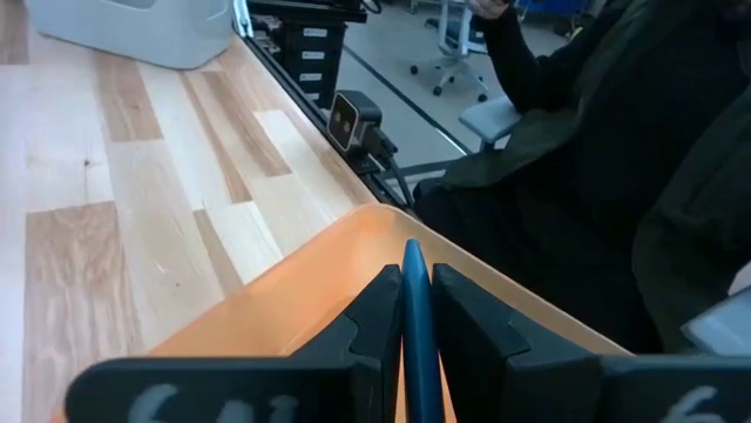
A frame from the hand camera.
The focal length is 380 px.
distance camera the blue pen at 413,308 3.7 in
